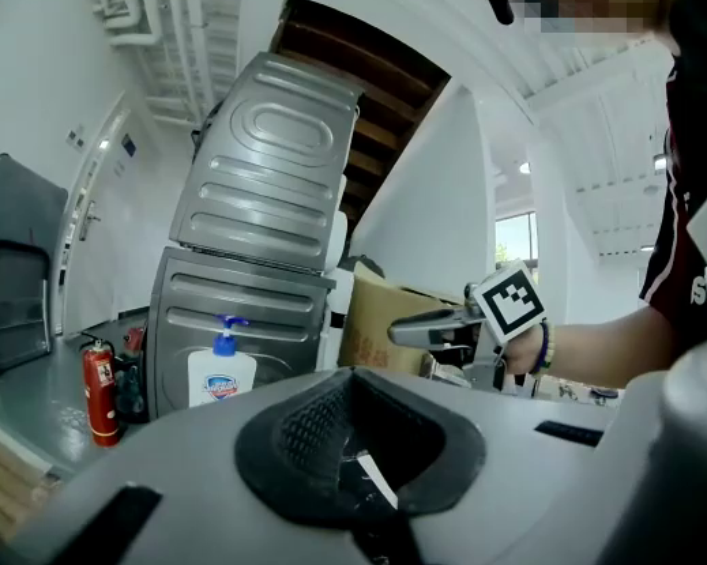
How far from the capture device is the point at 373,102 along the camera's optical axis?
4.043ft

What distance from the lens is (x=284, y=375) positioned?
59.7 cm

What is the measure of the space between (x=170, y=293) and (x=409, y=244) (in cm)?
150.9

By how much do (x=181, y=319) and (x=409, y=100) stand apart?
6.570 feet

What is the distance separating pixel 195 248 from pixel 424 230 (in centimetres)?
138.4

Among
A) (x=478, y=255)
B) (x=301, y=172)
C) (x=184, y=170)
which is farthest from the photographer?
(x=184, y=170)

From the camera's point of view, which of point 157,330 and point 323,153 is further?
point 323,153

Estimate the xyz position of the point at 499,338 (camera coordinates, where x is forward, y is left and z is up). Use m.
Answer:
(0.184, -0.149, -0.058)

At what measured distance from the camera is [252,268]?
552mm

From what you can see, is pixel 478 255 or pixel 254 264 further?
pixel 478 255

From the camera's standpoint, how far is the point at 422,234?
144.7 cm

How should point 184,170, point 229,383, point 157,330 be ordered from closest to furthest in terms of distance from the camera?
point 229,383
point 157,330
point 184,170

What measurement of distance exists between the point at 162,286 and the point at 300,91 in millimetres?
817

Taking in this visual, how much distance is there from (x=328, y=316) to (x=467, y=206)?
1045 mm

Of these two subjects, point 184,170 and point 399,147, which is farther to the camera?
point 184,170

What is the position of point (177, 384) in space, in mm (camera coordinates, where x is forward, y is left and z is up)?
(455, 505, -306)

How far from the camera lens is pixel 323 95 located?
62.4 centimetres

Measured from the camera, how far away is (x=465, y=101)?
3.680ft

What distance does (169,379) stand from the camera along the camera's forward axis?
17.48 inches

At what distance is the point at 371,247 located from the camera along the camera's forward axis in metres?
2.15

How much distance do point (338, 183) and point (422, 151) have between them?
53.25 inches

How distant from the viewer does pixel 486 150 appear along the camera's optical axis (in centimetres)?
103.9

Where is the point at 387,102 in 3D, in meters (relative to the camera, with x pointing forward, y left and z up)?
(1.250, -0.274, 1.376)
